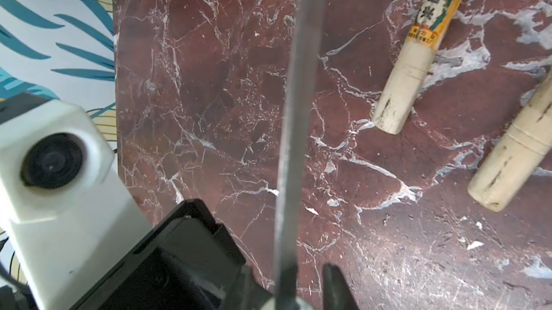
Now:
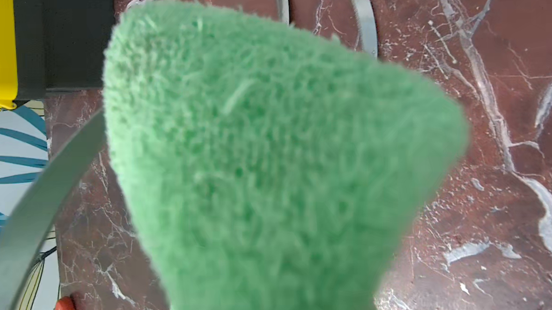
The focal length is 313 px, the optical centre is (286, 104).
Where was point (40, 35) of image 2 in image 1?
out of view
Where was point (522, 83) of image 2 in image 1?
out of view
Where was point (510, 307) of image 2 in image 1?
out of view
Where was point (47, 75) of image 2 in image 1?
out of view
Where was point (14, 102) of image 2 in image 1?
out of view
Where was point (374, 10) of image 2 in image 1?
out of view
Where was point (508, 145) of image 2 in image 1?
out of view
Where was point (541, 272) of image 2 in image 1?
out of view
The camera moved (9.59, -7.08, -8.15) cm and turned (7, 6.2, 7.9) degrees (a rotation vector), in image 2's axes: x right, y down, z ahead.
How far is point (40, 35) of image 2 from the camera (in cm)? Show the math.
In image 1: out of view, so can't triangulate
Depth by eye ≈ 39.7 cm
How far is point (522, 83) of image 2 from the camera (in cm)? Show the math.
In image 1: out of view, so can't triangulate
Depth by eye ≈ 21.5 cm
